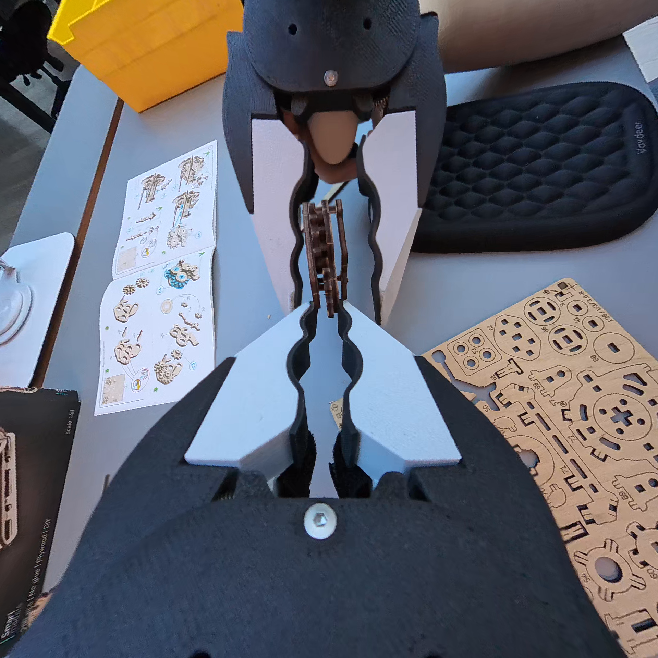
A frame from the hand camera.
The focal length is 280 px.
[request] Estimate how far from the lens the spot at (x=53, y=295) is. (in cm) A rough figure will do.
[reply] 34 centimeters
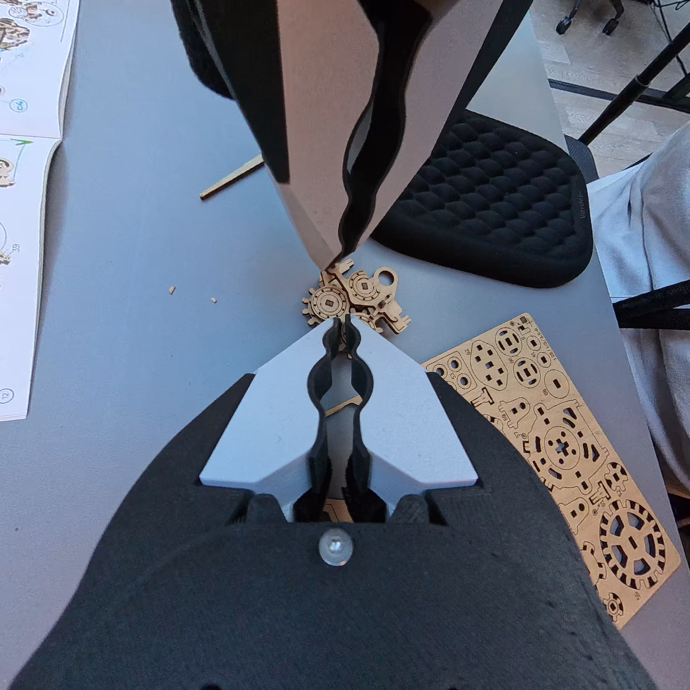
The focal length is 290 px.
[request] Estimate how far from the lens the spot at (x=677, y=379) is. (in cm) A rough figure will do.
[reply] 20 centimeters
